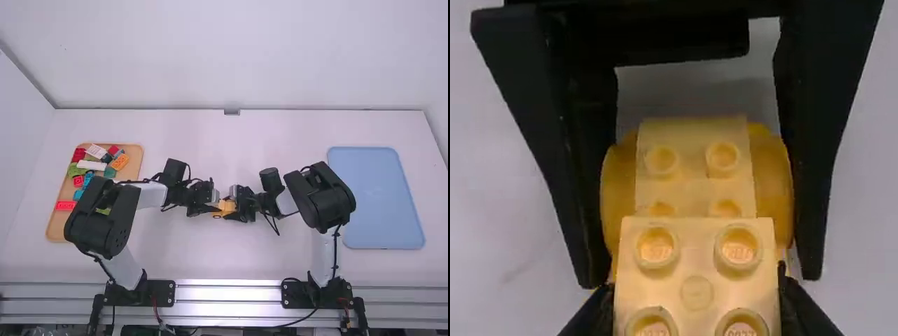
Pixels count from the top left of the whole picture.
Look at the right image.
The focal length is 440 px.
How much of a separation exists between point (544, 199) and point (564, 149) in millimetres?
56

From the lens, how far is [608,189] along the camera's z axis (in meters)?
0.122

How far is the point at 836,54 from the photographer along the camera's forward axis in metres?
0.098

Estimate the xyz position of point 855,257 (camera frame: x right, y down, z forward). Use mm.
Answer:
(61, 30, 146)

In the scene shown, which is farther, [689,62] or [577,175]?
[689,62]

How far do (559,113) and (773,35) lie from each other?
117 mm

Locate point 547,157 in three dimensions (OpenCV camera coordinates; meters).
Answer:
(-0.032, -0.003, 0.115)

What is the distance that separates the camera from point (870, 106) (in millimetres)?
171

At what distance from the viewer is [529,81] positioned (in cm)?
10.7

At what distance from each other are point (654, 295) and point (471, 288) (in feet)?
0.305

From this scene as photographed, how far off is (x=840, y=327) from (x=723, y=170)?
0.068m

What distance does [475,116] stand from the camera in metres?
0.182

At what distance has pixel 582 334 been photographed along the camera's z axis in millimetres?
72

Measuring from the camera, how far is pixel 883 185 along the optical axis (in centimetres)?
15.6

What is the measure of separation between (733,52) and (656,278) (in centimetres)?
8.9

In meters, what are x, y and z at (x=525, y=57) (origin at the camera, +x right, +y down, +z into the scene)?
(-0.035, -0.026, 0.105)

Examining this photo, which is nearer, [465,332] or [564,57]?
[564,57]

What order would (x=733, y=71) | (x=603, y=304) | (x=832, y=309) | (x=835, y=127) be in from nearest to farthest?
(x=603, y=304) → (x=835, y=127) → (x=832, y=309) → (x=733, y=71)

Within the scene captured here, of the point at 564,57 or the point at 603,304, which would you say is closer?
the point at 603,304

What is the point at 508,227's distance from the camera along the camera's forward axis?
16.0cm

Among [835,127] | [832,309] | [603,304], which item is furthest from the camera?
[832,309]

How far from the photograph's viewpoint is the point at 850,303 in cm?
14.0

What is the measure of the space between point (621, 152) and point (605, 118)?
0.023 meters
